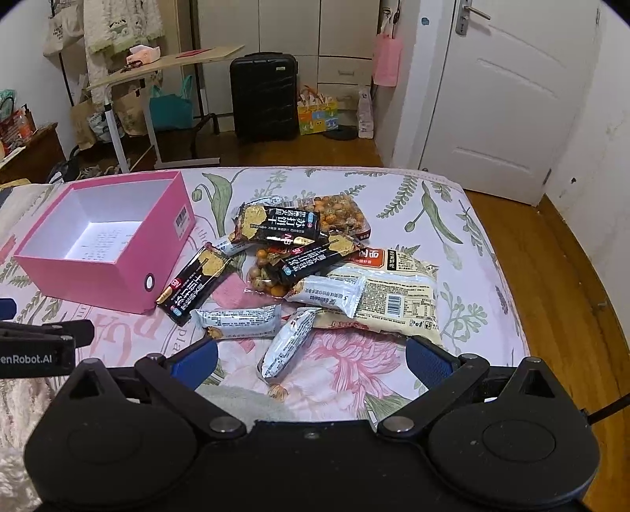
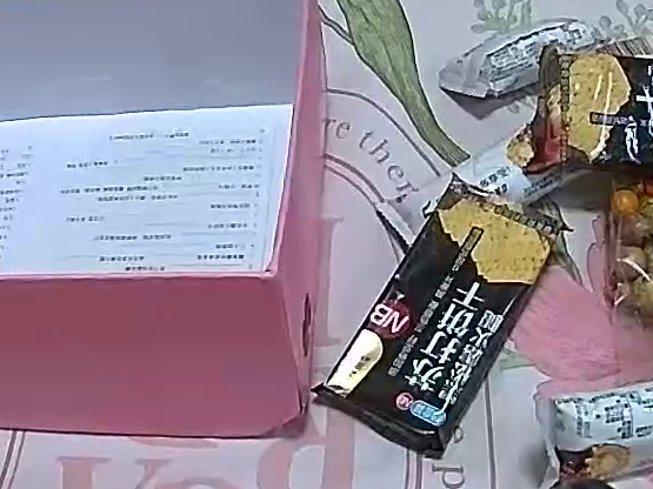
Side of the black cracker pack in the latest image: right.
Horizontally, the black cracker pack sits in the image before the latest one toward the left.
